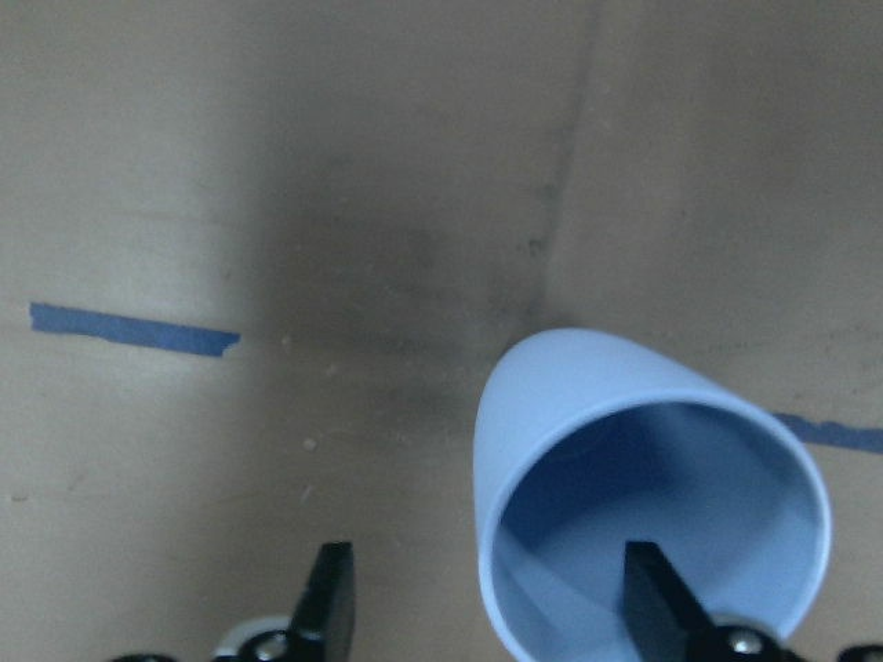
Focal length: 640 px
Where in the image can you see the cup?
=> (552,400)
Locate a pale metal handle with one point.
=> Can't see any pale metal handle.
